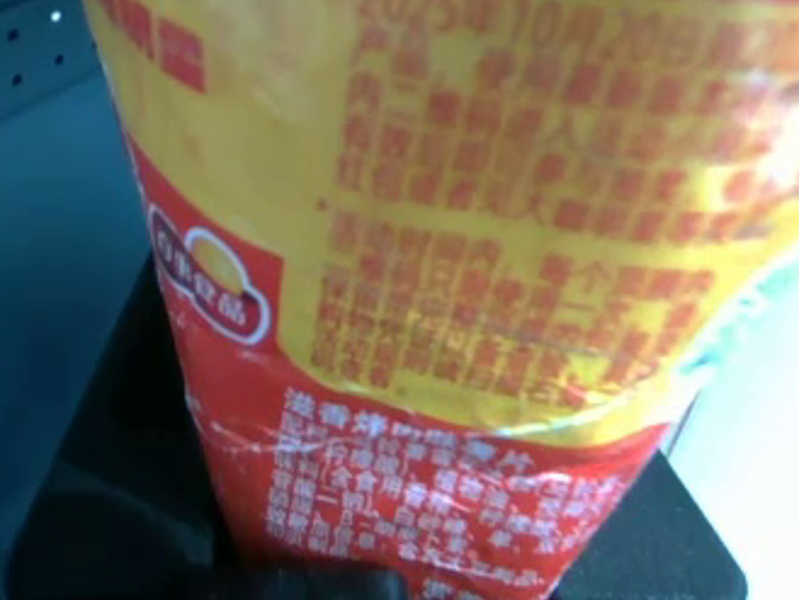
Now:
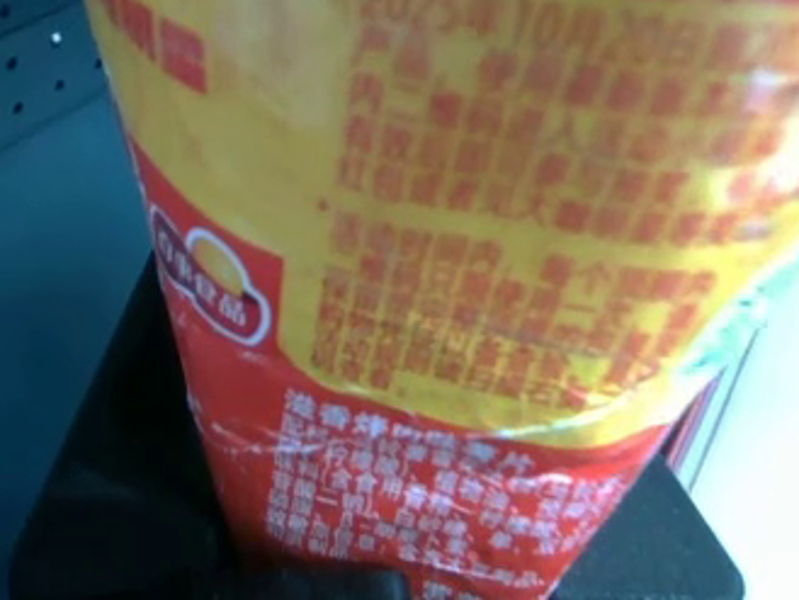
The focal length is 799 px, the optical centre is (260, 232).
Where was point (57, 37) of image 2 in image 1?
[56, 15]
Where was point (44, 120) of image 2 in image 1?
[43, 94]
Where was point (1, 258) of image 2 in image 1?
out of view
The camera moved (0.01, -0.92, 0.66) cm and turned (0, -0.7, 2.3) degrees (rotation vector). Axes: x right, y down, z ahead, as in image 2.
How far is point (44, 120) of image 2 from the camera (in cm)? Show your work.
Match in image 1: (43, 94)
Lens distortion: small
With the camera's turn undone = (43, 94) rotated by (0, 0.7, -2.3) degrees = (48, 103)
Parallax in y = 103 - 120 = -17 px
Pixels from centre = 103 - 232 = -129 px
Depth = (focal length · move down - pixels from centre · move ahead) / parallax = (799 · (-0.92) - (-129) · 0.66) / (-17) = (-735.08 - (-85.14)) / (-17) = -649.94 / (-17) = 38.2 cm
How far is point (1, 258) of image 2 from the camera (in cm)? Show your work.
Match in image 1: out of view, so can't triangulate
Estimated depth ≈ 38.3 cm
